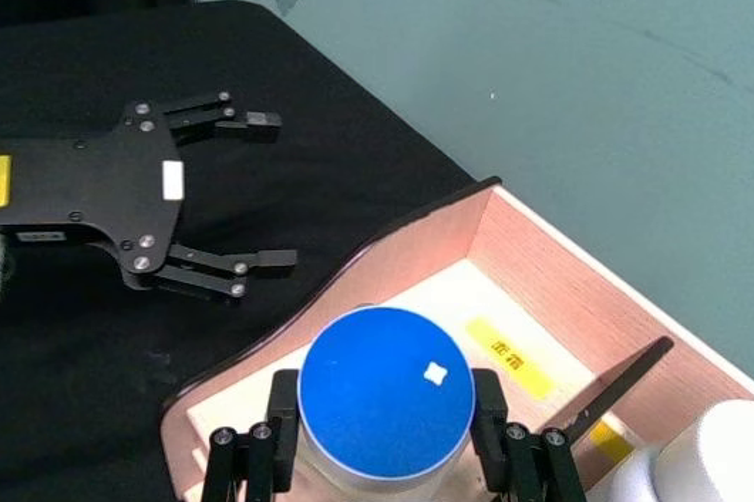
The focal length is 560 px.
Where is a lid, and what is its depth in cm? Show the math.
Pixel: (383, 387)
Edge pixels: (298, 393), (474, 393)
Apparent size = 474 − 298 = 176 px
Actual size ≈ 4.6 cm
Distance from the camera = focal length × actual size / apparent size = 560 × 4.6 / 176 = 14.6 cm
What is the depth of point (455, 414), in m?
0.143
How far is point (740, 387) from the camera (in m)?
0.219
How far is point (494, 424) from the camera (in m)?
0.144
